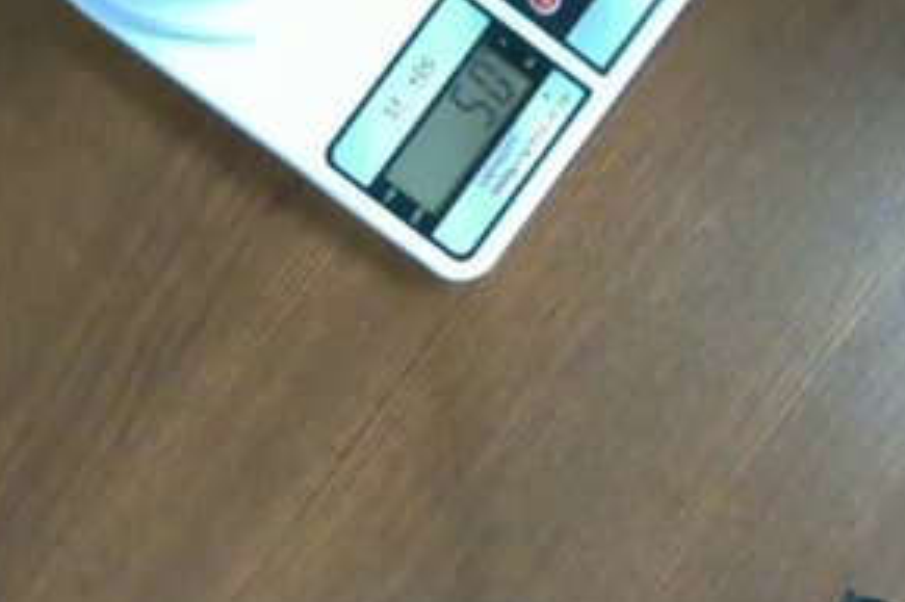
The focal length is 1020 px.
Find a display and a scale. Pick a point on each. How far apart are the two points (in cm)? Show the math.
Display: at (475, 107), depth ≈ 31.2 cm
Scale: at (429, 67), depth ≈ 31.1 cm
Offset across the image ≈ 1.9 cm
Depth offset = 31.2 - 31.1 = 0.1 cm
Distance = sqrt(offset across the image^2 + depth offset^2) = sqrt(1.9^2 + 0.1^2) = 1.9 cm
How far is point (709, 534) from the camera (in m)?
0.32
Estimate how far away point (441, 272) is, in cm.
31.3
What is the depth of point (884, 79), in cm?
32.8
